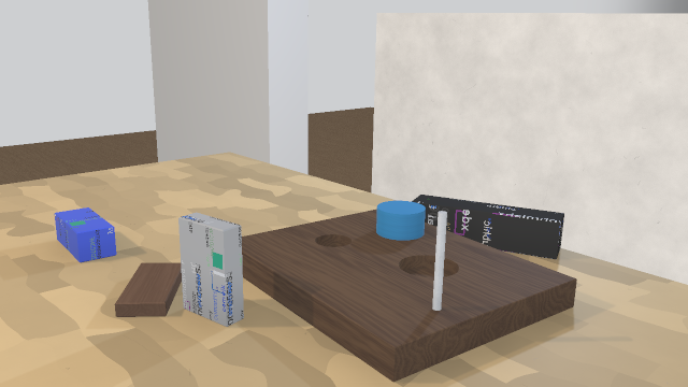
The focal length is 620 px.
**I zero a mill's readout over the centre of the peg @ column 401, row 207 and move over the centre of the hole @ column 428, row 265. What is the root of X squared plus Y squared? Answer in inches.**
3.1

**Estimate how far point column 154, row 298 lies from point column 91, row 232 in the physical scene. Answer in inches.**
4.9

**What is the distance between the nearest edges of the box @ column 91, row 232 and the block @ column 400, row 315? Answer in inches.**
3.9

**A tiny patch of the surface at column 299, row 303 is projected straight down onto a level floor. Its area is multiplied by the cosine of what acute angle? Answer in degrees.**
90

